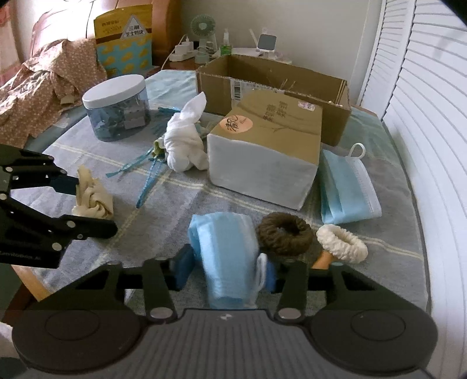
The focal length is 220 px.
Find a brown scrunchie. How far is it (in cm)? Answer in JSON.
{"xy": [286, 234], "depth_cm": 16.6}
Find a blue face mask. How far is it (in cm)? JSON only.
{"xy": [349, 199], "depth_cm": 17.7}
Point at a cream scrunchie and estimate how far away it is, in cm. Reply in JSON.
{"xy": [346, 246], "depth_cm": 14.6}
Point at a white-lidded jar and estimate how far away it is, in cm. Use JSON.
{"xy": [116, 104], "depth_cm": 24.0}
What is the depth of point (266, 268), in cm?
11.0
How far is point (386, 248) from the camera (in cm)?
17.0
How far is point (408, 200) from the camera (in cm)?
21.3
